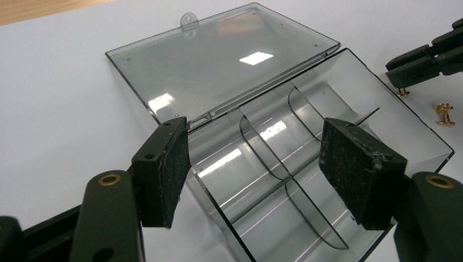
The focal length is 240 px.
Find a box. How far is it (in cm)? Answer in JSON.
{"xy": [241, 71], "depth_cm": 23.9}
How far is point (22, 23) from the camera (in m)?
0.22
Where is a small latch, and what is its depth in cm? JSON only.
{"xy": [188, 21], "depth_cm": 25.5}
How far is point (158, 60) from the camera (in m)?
0.23
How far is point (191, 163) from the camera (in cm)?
18.6
